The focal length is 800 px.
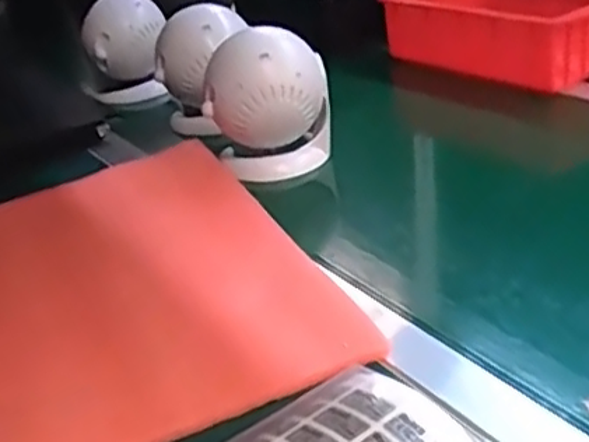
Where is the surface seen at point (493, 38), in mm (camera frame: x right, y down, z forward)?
(227, -209, 914)

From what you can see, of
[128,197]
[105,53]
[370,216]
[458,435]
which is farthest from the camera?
[370,216]

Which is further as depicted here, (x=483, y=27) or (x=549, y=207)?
(x=549, y=207)

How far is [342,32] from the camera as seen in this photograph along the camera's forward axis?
3.574 ft

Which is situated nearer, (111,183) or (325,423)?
(325,423)

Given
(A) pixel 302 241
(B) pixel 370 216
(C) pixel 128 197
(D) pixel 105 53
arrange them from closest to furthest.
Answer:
(C) pixel 128 197, (A) pixel 302 241, (D) pixel 105 53, (B) pixel 370 216

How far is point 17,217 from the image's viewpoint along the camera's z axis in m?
0.749

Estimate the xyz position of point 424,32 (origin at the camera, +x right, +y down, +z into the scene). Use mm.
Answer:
(161, -233, 989)

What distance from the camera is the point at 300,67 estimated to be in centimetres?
75.0

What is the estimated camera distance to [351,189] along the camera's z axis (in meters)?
1.278

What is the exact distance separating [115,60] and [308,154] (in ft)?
1.244

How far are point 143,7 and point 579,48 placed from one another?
540 millimetres

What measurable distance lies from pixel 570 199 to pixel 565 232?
6.1 cm

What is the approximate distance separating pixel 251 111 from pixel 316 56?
9.6 cm

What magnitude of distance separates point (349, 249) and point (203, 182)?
21.5 centimetres

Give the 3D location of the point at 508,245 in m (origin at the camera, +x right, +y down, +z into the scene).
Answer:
(0.322, 0.037, 1.201)

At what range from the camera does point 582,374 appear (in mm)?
467

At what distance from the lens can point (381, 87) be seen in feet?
3.745

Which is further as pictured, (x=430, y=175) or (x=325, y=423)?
(x=430, y=175)

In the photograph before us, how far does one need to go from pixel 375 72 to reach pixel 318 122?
1.185 feet

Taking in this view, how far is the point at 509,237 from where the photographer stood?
46.95 inches

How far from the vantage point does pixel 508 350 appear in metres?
0.489

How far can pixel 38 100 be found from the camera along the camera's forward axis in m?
1.163
